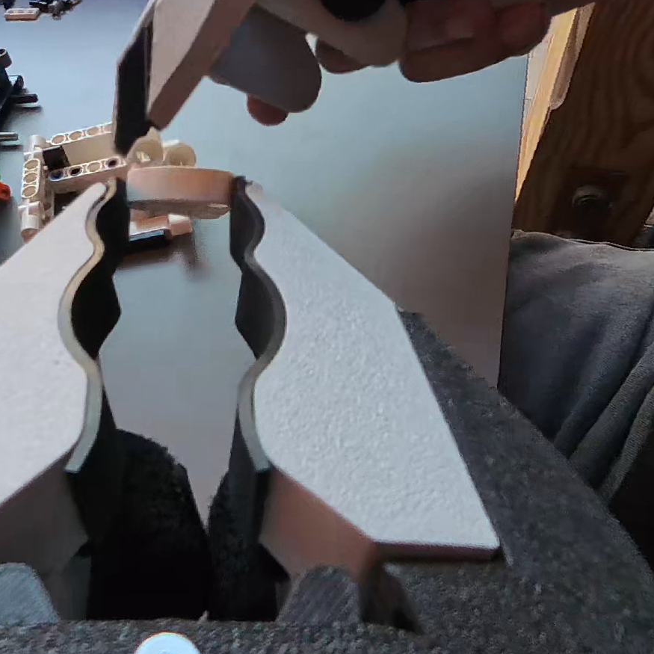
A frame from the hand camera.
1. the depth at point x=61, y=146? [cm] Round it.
23 centimetres
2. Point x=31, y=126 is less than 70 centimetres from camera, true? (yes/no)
Yes
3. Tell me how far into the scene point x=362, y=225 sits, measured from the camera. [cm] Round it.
24 centimetres
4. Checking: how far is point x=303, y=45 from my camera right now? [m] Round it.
0.19 metres
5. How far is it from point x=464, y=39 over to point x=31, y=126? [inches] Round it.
8 inches
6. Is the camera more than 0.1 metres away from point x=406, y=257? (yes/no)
Yes
